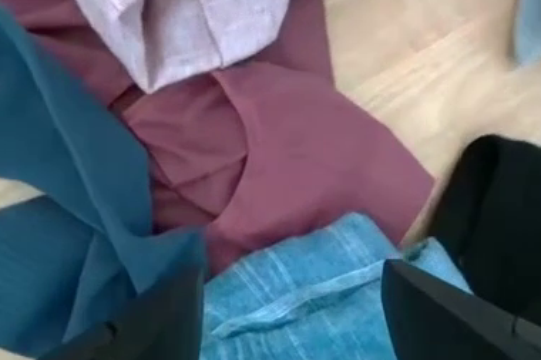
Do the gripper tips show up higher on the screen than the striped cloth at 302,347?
Yes.
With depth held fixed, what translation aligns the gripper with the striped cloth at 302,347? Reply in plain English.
The gripper is lined up with the striped cloth at 302,347 once it moves 0.6 in to the right and 3.5 in down.
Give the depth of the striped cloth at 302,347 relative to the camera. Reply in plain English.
The estimated depth of the striped cloth at 302,347 from the camera is 8.7 in.
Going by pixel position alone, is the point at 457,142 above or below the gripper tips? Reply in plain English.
The point at 457,142 appears above the gripper tips in the picture.
